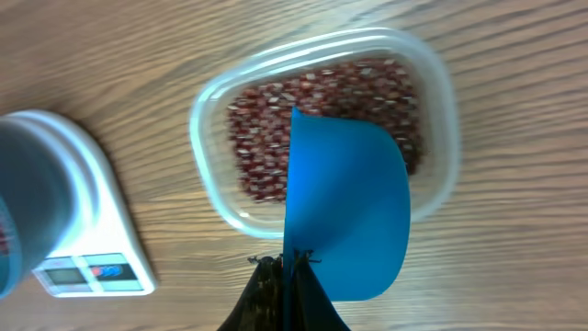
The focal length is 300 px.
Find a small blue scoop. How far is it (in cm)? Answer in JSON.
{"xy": [347, 200], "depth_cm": 10.0}
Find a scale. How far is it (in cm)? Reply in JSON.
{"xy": [95, 266], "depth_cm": 33.3}
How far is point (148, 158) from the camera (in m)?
0.297
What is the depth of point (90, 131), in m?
0.304
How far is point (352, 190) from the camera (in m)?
0.101
